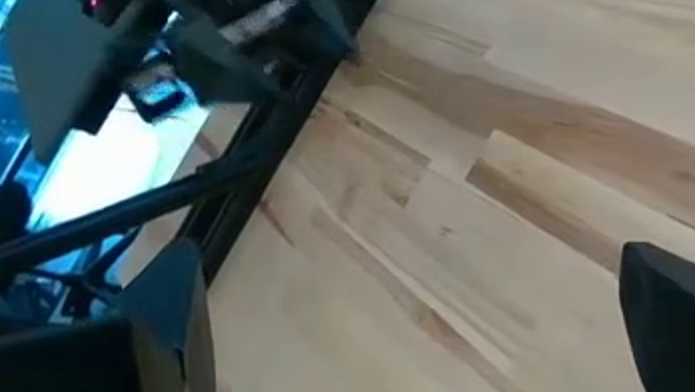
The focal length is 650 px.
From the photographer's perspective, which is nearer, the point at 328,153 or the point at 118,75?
the point at 328,153

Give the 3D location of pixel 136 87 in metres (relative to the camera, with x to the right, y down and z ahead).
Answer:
(-0.127, -0.068, 0.415)

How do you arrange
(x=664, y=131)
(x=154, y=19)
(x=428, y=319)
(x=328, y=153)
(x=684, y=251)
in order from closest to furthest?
1. (x=684, y=251)
2. (x=664, y=131)
3. (x=428, y=319)
4. (x=328, y=153)
5. (x=154, y=19)

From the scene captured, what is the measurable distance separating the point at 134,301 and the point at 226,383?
548mm

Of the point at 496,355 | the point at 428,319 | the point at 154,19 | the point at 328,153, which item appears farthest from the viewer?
the point at 154,19

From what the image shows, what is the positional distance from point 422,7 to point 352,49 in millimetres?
213

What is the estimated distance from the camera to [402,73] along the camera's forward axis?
1.853 ft

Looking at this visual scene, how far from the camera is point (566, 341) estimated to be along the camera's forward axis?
374mm

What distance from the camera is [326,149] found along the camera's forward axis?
609 millimetres

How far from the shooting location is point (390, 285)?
49.3cm

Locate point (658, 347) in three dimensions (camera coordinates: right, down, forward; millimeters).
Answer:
(45, 22, 89)

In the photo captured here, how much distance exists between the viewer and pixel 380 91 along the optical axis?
0.579 m

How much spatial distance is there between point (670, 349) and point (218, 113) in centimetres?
73.8

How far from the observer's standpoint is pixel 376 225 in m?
0.526

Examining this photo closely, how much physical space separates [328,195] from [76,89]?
0.561 metres

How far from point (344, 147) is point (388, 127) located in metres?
0.053

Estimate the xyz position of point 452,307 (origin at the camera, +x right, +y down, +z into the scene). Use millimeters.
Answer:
(73, 75, 443)

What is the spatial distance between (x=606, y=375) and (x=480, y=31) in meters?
0.286

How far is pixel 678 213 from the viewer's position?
0.346m

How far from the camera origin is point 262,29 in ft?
1.422

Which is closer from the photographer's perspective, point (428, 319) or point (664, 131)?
point (664, 131)

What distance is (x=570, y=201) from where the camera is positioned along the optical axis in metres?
0.400

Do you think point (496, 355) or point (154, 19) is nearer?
point (496, 355)
